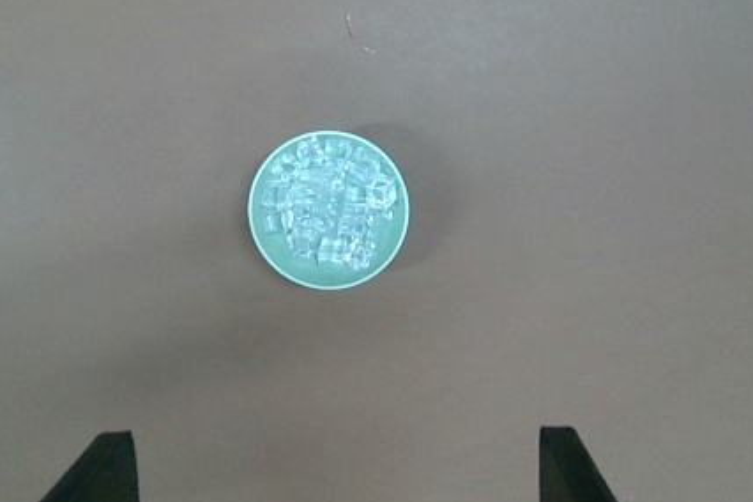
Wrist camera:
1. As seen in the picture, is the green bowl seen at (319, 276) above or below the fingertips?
above
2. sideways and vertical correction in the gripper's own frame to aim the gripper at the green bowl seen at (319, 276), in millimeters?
left 41 millimeters, then down 62 millimeters
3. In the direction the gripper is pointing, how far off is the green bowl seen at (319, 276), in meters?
0.419 meters
